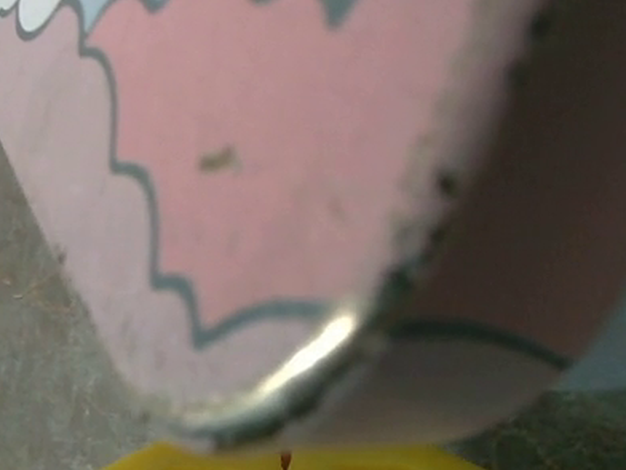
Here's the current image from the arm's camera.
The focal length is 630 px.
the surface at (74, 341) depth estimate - 22.5cm
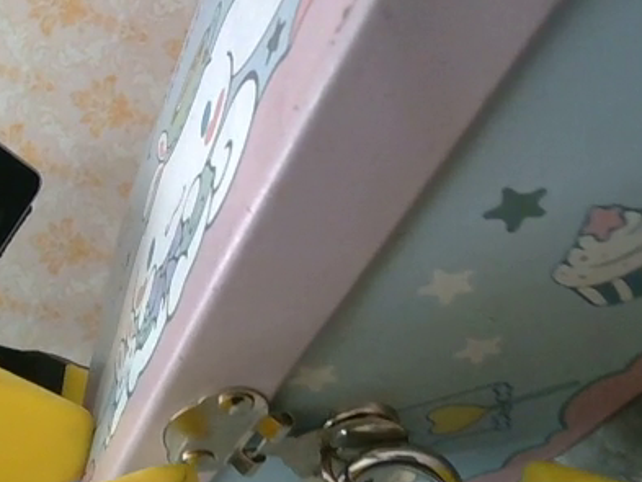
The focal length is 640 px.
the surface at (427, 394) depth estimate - 9.5cm
